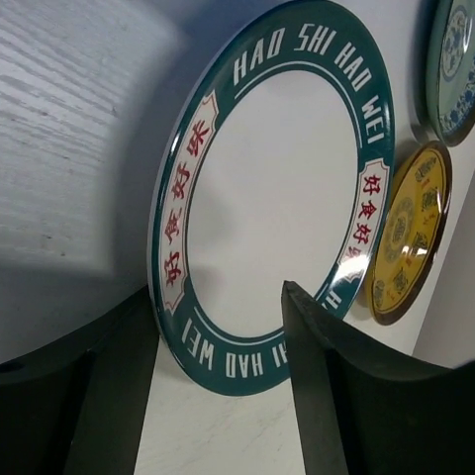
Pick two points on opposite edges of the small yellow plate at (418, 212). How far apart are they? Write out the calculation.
Actual size ≈ 15.0 cm
Edge pixels: (384, 324), (436, 142)
Size in the image = √((436 - 384)² + (324 - 142)²) = 189 px
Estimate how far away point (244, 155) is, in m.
0.162
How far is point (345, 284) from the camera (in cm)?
24.8
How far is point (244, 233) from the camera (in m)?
0.176
